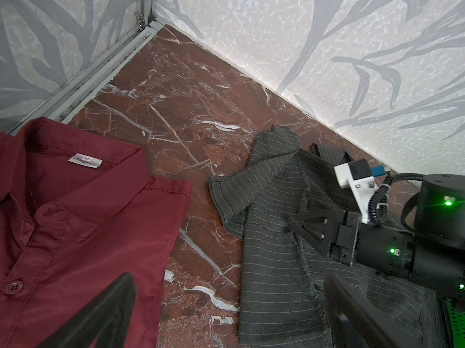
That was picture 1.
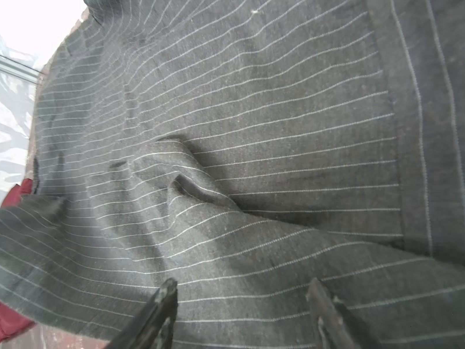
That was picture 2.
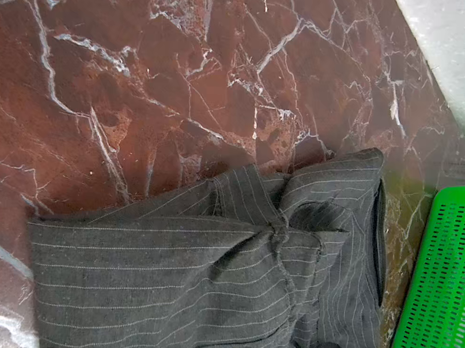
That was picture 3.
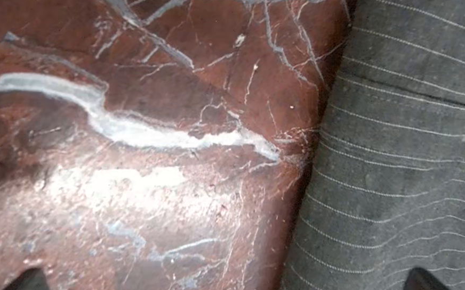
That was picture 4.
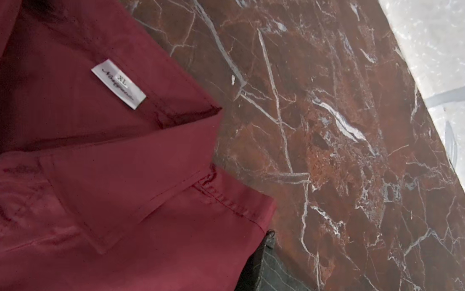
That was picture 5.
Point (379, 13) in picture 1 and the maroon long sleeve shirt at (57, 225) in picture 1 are 25 in apart.
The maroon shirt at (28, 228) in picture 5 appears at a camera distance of 6 in.
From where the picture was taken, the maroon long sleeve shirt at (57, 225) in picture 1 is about 9 in away.
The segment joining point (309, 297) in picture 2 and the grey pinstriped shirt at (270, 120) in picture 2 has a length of 4 in.
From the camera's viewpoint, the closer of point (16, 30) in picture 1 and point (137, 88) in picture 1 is point (16, 30) in picture 1.
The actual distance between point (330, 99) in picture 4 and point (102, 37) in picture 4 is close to 4 in.
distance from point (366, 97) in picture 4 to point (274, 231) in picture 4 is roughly 3 in
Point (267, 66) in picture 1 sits 21 in from the camera.
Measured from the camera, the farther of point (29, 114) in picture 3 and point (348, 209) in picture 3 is point (348, 209) in picture 3.
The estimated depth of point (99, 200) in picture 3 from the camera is 9 in.
